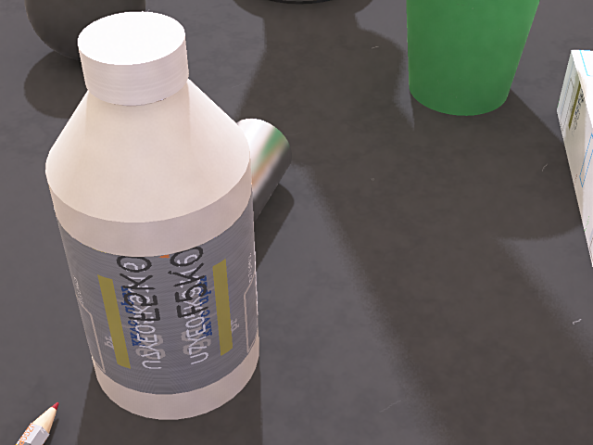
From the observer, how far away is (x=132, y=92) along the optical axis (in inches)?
9.19

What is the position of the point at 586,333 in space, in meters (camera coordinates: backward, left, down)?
(-0.337, -0.115, 0.044)

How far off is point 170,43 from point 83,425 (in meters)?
0.147

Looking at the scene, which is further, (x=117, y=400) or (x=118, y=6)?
(x=118, y=6)

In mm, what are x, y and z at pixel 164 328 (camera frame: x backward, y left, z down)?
(-273, 43, 34)

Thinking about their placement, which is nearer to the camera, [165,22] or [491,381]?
[165,22]

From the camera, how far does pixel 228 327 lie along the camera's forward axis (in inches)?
11.33

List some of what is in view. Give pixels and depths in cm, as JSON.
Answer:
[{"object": "bottle", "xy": [157, 223], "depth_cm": 24.4}]

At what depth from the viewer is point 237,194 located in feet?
0.849

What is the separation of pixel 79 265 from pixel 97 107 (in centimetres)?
5.4

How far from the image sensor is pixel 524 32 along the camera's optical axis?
0.425 meters

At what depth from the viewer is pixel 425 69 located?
0.441m

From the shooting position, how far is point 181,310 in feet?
0.884

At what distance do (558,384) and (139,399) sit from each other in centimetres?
15.5

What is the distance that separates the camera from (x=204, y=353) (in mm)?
287

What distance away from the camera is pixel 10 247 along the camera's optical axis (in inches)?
14.73

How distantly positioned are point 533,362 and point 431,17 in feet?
0.596
